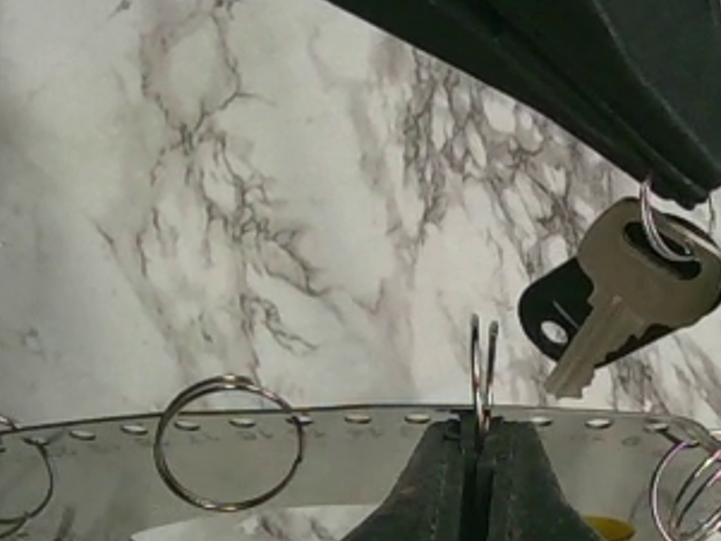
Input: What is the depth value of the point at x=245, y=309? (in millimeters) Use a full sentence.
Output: Relative to the camera, the point at x=245, y=309 sits at a depth of 379 mm.
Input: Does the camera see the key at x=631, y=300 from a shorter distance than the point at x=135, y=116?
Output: yes
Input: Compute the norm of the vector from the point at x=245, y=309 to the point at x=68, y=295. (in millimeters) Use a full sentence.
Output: The 3D distance between the point at x=245, y=309 and the point at x=68, y=295 comes to 64 mm.
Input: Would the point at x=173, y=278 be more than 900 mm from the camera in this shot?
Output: no
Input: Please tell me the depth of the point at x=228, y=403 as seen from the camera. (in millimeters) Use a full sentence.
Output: In this image, the depth of the point at x=228, y=403 is roughly 359 mm.
